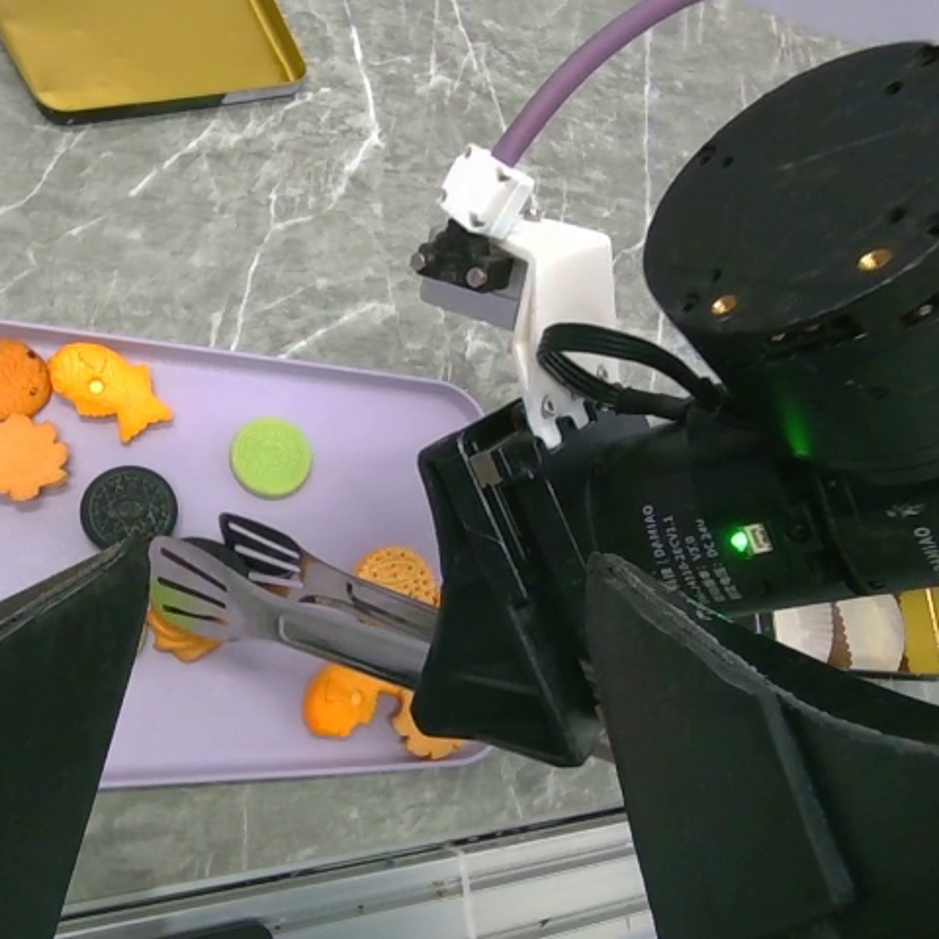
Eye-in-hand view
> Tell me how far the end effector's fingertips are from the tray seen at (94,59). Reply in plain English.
Distance from the claw tips to the tray seen at (94,59) is estimated at 44.0 cm.
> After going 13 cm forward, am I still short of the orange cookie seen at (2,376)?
yes
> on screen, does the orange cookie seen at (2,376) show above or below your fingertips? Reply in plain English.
In the shot, the orange cookie seen at (2,376) is above the fingertips.
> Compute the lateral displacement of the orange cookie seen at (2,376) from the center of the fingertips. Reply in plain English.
With respect to the gripper tips, the lateral displacement of the orange cookie seen at (2,376) is 18.8 cm to the left.
